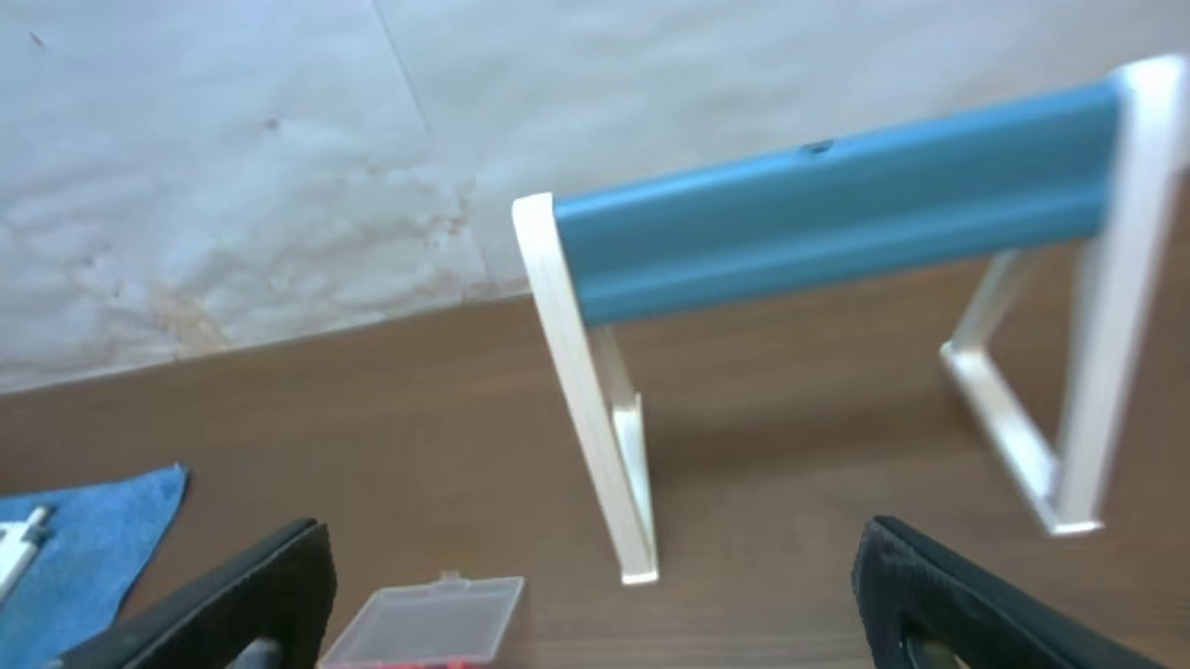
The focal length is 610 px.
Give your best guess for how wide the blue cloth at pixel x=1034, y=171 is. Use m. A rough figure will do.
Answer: 0.07
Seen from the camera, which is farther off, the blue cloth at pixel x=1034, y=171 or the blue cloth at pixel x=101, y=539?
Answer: blue cloth at pixel x=101, y=539
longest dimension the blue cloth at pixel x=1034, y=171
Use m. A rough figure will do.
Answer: 0.25
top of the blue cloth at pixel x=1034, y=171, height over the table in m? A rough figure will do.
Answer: 0.27
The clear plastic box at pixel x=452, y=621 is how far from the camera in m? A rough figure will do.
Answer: 0.45
